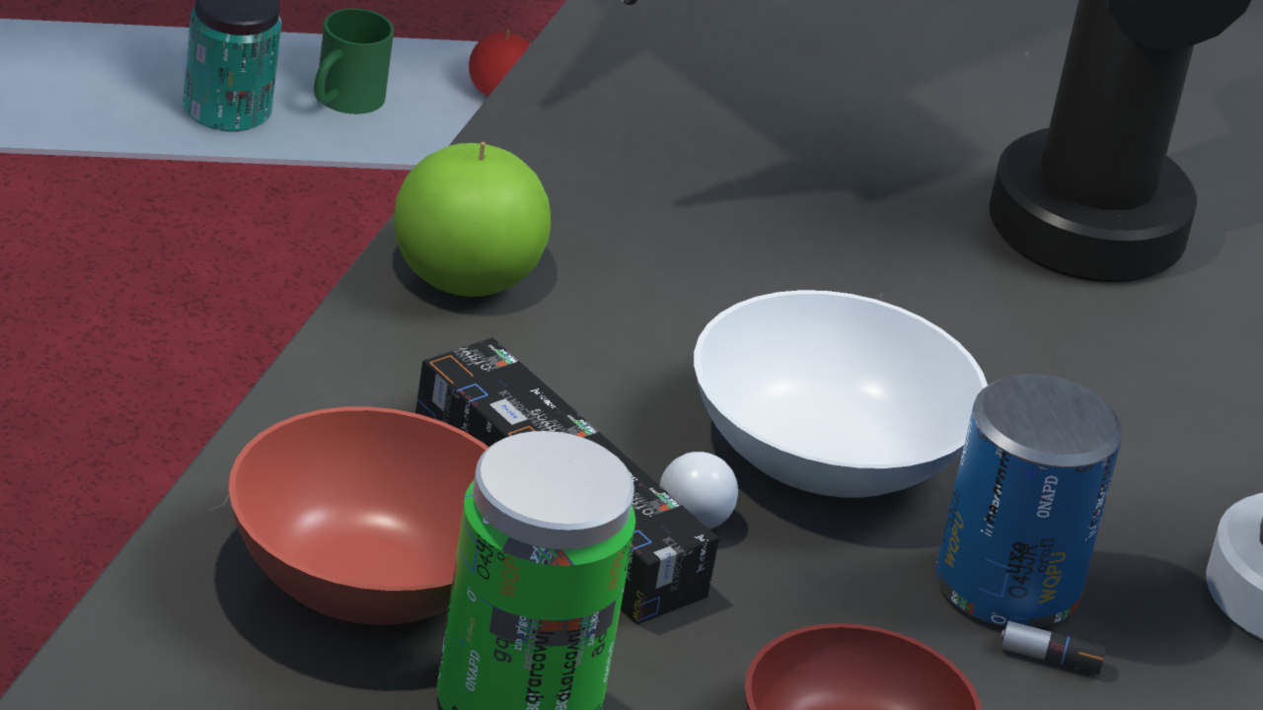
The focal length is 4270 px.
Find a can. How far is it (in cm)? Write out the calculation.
Pixel: (1028, 500)
Edges: (1000, 626), (1057, 376)
Size in the image = √((1057 - 1000)² + (626 - 376)²) = 256 px
Actual size ≈ 12.7 cm
Distance from the camera = focal length × actual size / size in the image = 4270 × 12.7 / 256 = 211.8 cm
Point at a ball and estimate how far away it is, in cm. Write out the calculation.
Pixel: (703, 486)
Edges: (676, 459), (732, 509)
Size in the image = √((732 - 676)² + (509 - 459)²) = 75 px
Actual size ≈ 3.7 cm
Distance from the camera = focal length × actual size / size in the image = 4270 × 3.7 / 75 = 210.7 cm
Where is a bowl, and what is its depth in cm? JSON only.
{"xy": [837, 390], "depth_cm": 225.7}
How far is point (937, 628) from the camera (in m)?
2.117
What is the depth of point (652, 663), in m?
2.064
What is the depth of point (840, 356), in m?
2.261
